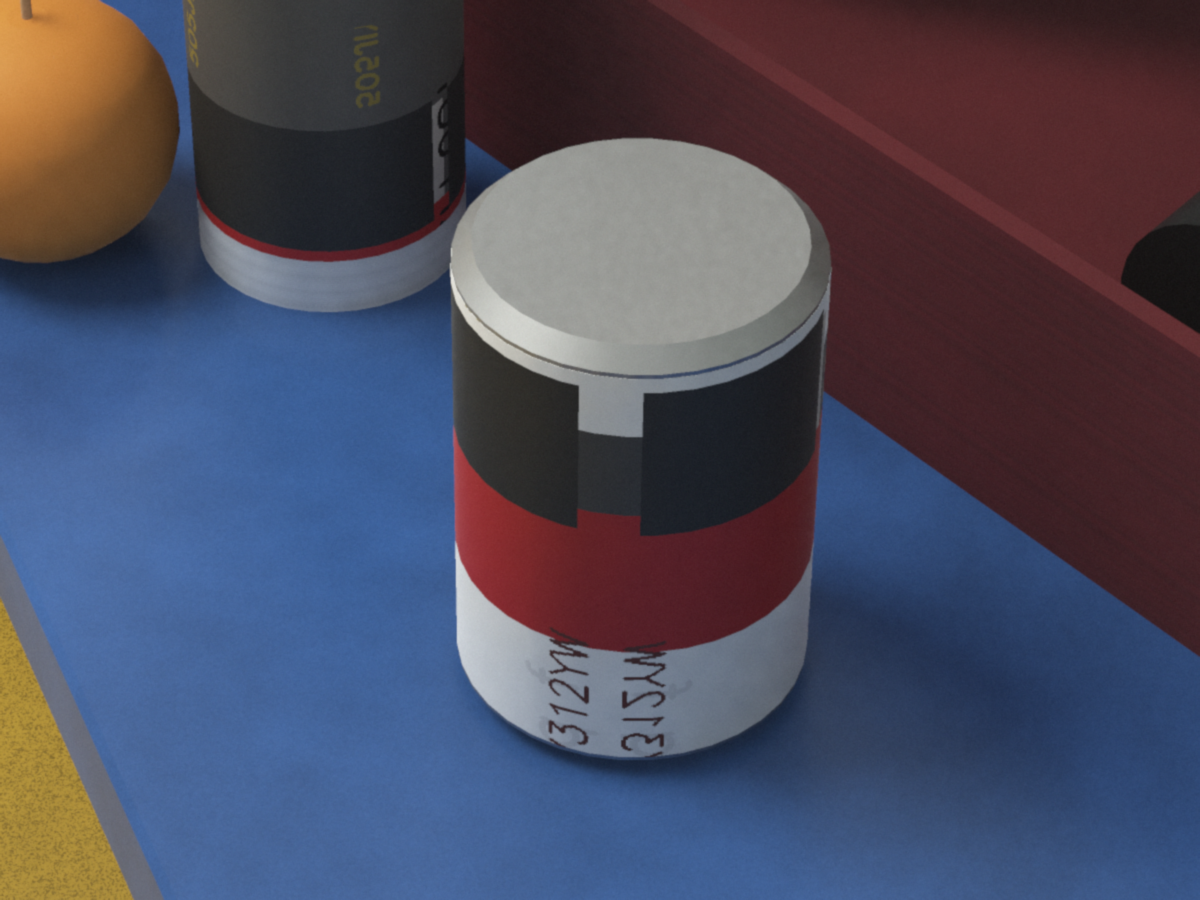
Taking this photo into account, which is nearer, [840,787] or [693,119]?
[840,787]

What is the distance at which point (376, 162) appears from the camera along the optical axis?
0.863 metres

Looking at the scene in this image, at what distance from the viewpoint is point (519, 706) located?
0.773 m

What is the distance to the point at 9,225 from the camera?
0.871m

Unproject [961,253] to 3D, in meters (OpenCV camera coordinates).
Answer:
(0.077, -0.042, 0.806)

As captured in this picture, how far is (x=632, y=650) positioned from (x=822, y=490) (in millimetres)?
105

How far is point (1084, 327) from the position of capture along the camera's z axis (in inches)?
30.89

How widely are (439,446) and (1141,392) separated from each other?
0.543 feet

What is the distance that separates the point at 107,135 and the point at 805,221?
20.4 centimetres

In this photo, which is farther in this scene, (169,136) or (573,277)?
(169,136)

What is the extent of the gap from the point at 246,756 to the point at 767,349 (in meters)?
0.148

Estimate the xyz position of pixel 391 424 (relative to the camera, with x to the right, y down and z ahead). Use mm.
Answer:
(-47, -6, 857)

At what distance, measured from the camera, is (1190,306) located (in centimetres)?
81.5

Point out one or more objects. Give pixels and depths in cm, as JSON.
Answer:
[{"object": "can", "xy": [636, 444], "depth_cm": 71.6}]

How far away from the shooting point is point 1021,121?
94.5cm

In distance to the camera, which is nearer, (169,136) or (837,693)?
(837,693)

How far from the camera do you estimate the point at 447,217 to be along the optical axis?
35.09 inches

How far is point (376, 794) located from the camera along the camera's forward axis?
76.8 cm
